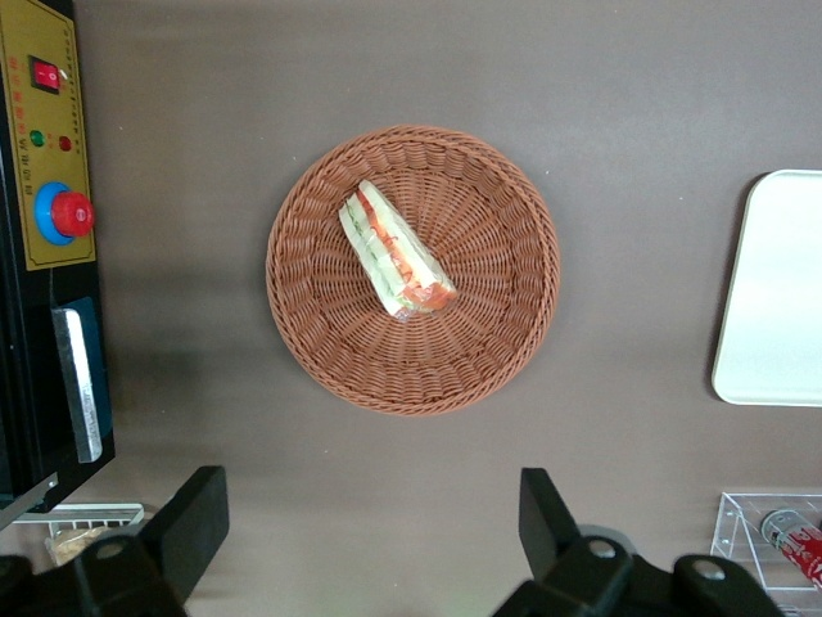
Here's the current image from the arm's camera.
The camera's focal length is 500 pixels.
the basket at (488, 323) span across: 0.292 m
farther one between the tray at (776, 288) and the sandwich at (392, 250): the tray
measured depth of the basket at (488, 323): 0.551 m
